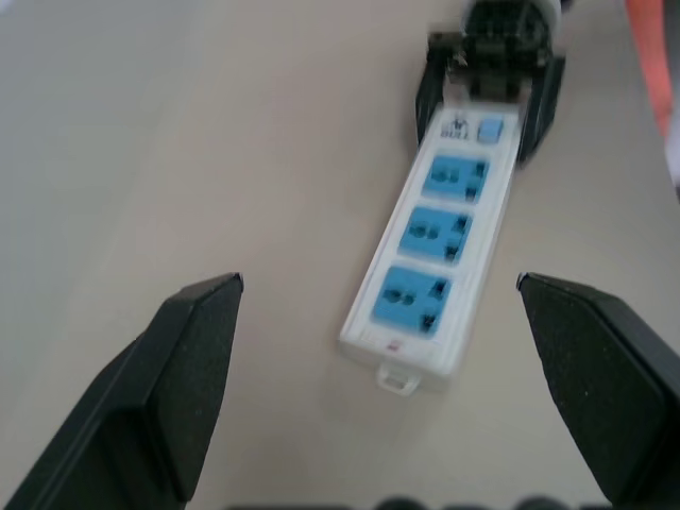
distant one of the blue switch, the power strip: blue switch
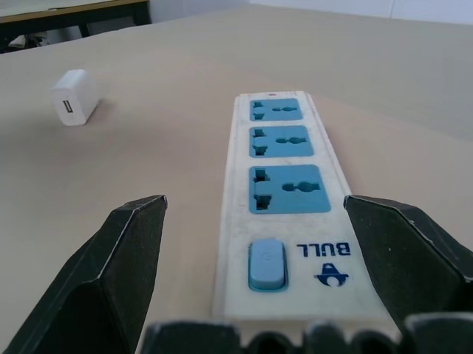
distant one of the white charger, the power strip: white charger
